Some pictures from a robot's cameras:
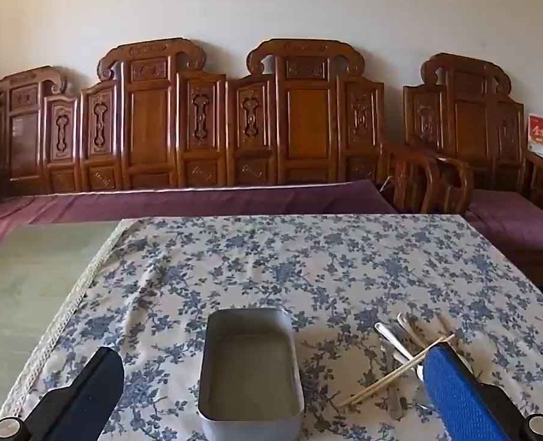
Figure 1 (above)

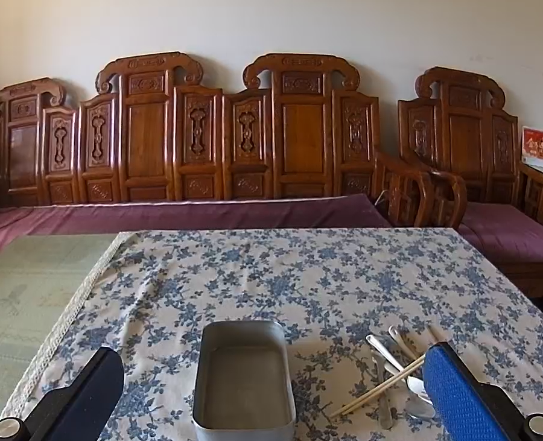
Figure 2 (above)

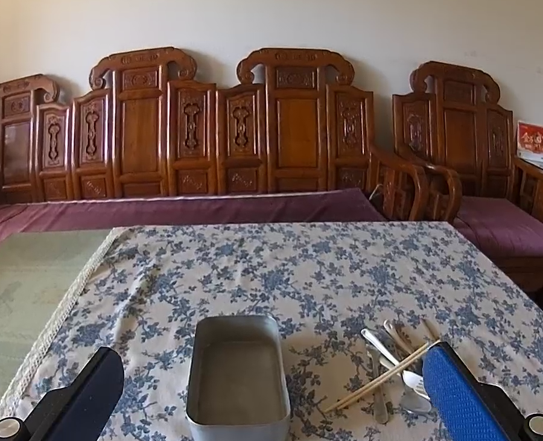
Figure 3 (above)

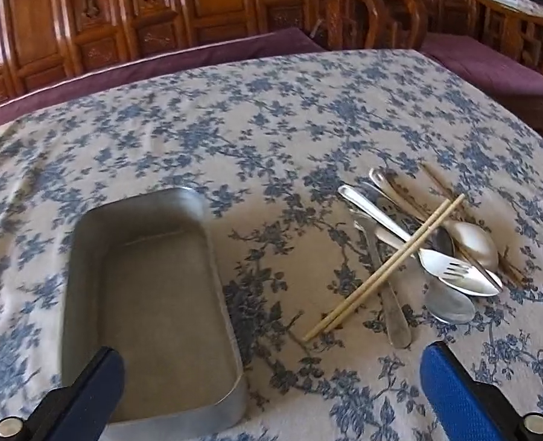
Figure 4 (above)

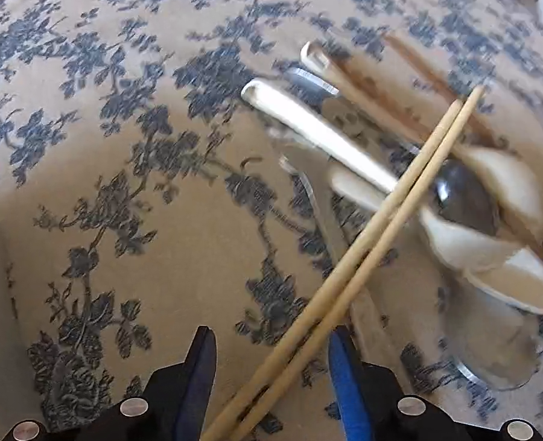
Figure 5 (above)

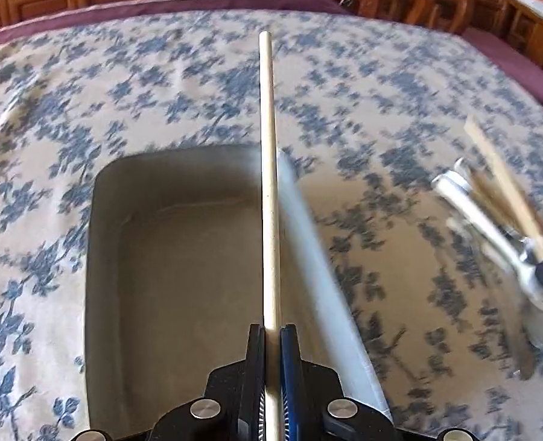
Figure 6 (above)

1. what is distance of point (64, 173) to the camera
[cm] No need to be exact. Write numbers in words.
Twenty-nine centimetres
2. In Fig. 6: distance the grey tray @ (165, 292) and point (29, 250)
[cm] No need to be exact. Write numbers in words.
Eleven centimetres
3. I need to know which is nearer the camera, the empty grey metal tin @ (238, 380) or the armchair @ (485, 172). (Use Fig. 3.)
The empty grey metal tin
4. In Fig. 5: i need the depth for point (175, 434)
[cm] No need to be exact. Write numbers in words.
Seven centimetres
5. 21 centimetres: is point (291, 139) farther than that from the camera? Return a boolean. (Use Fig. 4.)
True
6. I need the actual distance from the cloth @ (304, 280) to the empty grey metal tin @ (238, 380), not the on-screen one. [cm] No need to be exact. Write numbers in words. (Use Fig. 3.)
Thirty centimetres
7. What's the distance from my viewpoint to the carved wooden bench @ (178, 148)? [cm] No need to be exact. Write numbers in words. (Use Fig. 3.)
One hundred sixty-one centimetres
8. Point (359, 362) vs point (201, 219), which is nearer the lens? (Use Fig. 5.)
Point (359, 362)
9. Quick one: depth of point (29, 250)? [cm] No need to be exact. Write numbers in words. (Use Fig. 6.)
Twenty-three centimetres
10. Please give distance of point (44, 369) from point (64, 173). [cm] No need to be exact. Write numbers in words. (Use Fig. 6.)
Eighteen centimetres
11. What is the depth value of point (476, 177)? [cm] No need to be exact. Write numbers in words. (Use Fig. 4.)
Forty-two centimetres
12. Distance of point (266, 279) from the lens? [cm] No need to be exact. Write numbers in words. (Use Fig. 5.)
Fifteen centimetres
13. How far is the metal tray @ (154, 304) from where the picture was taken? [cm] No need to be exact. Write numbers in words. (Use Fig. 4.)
Thirty centimetres
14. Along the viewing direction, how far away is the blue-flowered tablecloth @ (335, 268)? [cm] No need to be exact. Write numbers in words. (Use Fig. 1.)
Seventy-six centimetres
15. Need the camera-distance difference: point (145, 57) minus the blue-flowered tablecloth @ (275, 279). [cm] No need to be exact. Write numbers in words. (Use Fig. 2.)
Seventy-five centimetres
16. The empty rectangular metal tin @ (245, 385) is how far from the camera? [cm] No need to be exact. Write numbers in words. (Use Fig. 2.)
Fifty centimetres
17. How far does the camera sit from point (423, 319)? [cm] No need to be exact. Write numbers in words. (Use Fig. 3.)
Sixty-two centimetres
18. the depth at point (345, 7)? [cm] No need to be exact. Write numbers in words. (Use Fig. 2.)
One hundred fifty-one centimetres
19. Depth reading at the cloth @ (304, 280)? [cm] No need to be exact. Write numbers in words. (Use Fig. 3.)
Seventy-five centimetres
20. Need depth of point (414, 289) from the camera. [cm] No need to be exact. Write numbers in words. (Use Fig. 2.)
Seventy-four centimetres
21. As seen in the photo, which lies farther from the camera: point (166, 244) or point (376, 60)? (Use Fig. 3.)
Point (376, 60)
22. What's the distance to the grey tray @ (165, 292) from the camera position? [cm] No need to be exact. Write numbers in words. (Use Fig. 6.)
Twenty-two centimetres
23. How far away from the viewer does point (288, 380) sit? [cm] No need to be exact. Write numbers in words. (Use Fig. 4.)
Twenty-five centimetres
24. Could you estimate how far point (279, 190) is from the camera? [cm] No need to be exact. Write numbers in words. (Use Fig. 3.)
One hundred sixty-five centimetres
